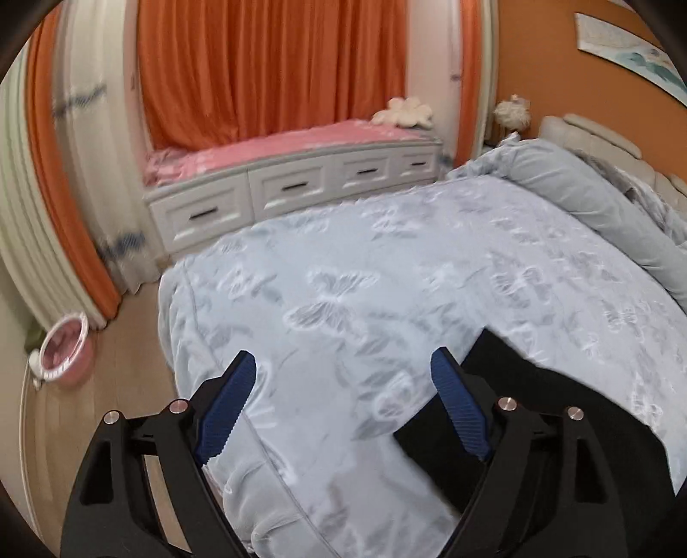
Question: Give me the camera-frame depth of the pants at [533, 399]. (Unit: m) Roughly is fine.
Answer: roughly 0.21 meters

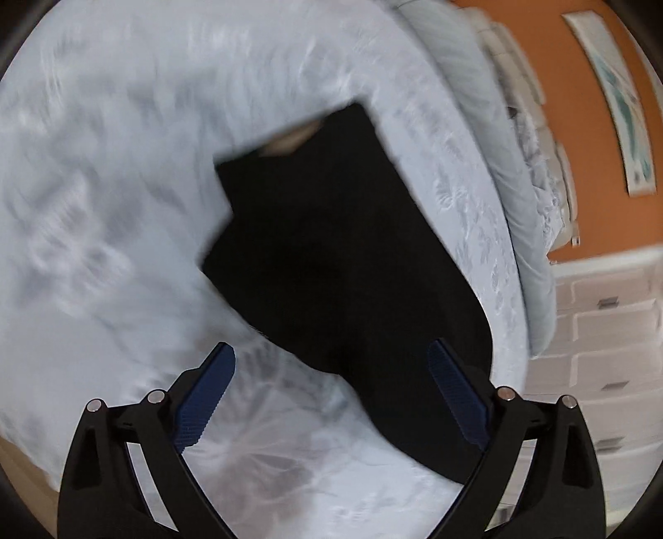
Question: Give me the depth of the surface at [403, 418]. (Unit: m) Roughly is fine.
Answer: roughly 0.22 meters

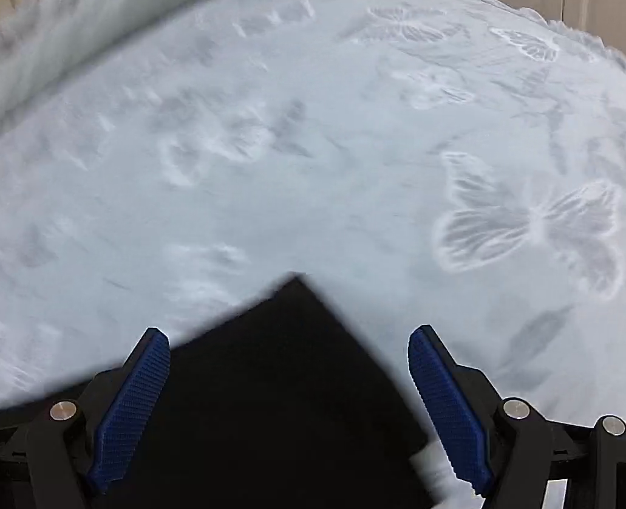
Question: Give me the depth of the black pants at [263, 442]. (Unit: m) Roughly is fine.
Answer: roughly 0.17 meters

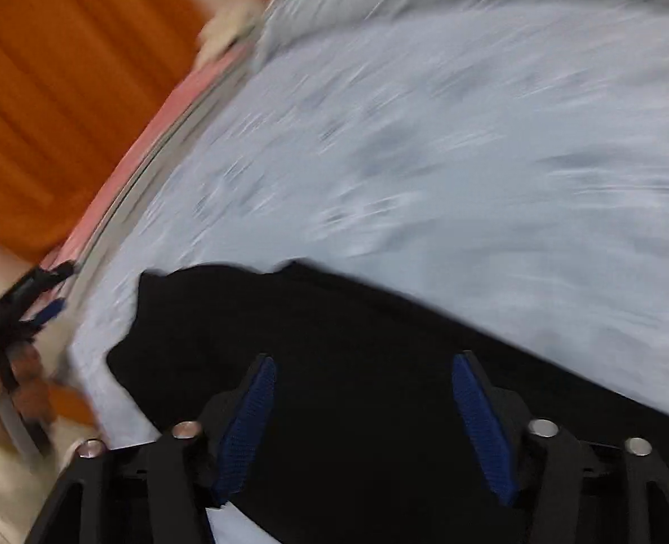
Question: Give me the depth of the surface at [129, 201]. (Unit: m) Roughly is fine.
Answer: roughly 1.47 meters

